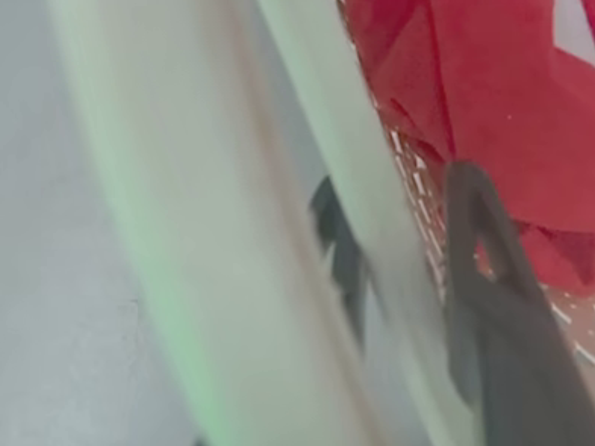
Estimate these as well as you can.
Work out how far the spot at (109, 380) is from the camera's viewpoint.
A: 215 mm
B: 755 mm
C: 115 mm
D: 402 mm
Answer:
D: 402 mm
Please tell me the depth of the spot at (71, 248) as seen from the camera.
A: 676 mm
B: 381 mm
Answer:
B: 381 mm
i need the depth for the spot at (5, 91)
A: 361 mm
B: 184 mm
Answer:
A: 361 mm
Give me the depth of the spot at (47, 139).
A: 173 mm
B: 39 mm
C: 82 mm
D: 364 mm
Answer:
D: 364 mm
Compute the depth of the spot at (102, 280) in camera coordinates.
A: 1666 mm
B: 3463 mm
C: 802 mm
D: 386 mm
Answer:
D: 386 mm
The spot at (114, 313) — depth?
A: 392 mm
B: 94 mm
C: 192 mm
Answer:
A: 392 mm
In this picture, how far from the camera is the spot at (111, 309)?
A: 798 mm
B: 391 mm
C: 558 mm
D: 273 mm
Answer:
B: 391 mm
